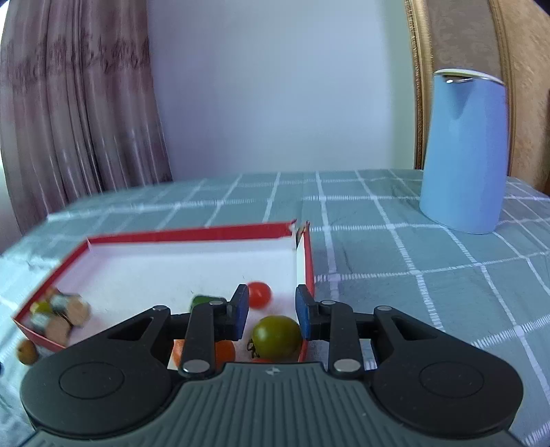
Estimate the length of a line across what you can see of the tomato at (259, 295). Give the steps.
True size ≈ 2.3 cm
Edges: (258, 281), (261, 308)
Size in the image = √((261 - 258)² + (308 - 281)²) = 27 px
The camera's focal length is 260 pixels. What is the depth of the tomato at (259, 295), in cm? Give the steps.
Depth = focal length · true size / size in the image = 260 · 2.3 / 27 = 22.1 cm
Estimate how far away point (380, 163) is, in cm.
93.8
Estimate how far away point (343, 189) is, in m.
0.47
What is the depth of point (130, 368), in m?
0.05
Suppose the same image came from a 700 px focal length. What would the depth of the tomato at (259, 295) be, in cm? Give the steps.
Depth = focal length · true size / size in the image = 700 · 2.3 / 27 = 59.6 cm
